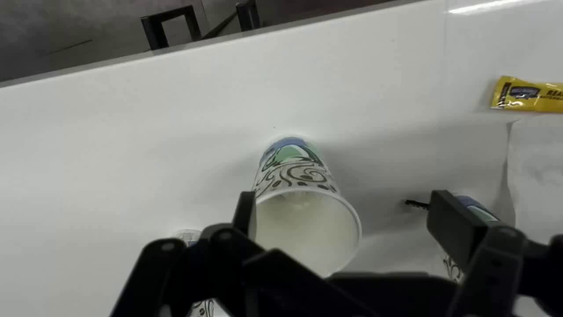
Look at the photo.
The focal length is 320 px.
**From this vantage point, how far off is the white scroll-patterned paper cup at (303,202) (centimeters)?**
30.7 centimeters.

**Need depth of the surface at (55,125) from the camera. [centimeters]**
29.5 centimeters.

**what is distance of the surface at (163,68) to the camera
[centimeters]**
27.3 centimeters.

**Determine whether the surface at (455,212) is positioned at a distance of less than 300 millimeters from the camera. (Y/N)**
Y.

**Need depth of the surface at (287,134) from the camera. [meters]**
0.306 meters.

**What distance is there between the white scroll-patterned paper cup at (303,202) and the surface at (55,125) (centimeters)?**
23.8 centimeters.

